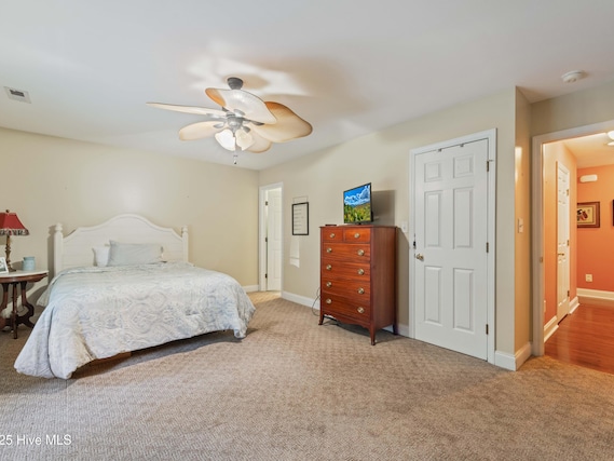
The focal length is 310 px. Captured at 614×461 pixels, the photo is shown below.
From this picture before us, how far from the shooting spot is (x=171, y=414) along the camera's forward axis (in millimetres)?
1967

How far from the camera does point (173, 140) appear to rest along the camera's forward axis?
13.7ft

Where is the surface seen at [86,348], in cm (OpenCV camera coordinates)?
(-175, 94, 252)

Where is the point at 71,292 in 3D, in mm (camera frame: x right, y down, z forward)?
(-1951, 512, 2635)

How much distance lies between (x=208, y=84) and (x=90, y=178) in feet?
9.32

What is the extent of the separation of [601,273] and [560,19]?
17.4 feet

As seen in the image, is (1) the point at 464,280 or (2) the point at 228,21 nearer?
(2) the point at 228,21

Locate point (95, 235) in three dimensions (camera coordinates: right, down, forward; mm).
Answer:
(-2865, 74, 4292)

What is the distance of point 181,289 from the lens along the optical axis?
3.04 metres

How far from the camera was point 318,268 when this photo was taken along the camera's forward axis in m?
4.59

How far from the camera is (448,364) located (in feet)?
8.64

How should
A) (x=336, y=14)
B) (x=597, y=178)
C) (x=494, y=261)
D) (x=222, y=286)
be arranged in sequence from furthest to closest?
(x=597, y=178) → (x=222, y=286) → (x=494, y=261) → (x=336, y=14)

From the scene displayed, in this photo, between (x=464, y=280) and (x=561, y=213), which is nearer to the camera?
(x=464, y=280)

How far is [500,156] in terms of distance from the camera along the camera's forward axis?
2.62 metres

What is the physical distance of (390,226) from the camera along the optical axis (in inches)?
135

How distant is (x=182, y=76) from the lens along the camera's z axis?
2.44 meters

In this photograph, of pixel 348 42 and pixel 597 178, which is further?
pixel 597 178

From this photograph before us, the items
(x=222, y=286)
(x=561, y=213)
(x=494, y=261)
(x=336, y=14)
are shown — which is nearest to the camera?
(x=336, y=14)

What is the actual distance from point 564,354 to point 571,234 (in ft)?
7.77

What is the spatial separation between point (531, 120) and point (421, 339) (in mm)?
2390

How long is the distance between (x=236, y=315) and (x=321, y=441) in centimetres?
176

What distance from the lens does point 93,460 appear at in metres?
1.58

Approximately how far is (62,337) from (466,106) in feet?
12.9
